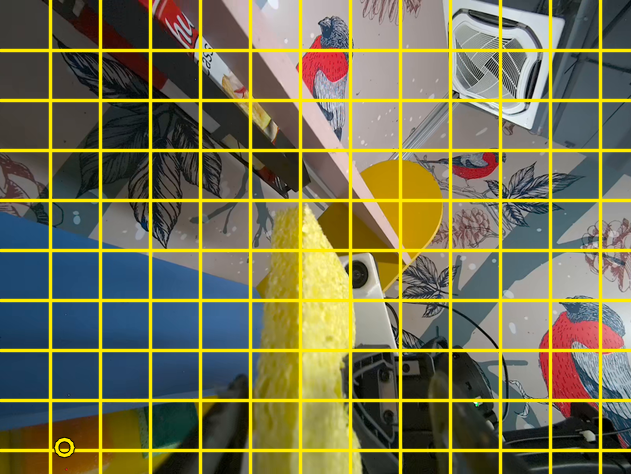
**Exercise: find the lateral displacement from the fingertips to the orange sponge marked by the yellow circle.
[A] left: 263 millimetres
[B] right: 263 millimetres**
A

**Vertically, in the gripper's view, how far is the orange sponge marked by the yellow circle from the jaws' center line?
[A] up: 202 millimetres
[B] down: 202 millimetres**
B

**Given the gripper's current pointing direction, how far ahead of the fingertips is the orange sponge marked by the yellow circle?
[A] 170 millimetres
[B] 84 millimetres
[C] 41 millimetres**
B

